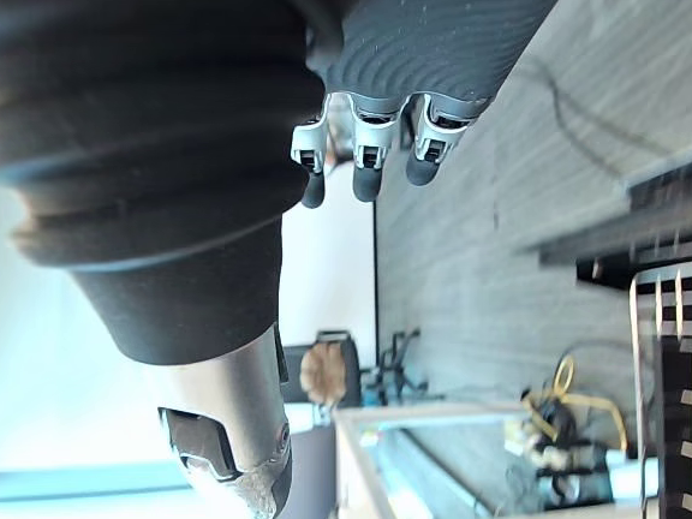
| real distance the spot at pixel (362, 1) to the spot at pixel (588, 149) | 102.0 cm. |
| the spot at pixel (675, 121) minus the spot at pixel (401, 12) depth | 60.8 cm. |
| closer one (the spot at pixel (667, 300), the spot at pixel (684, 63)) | The spot at pixel (667, 300). |
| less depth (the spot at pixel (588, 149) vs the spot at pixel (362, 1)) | The spot at pixel (362, 1). |
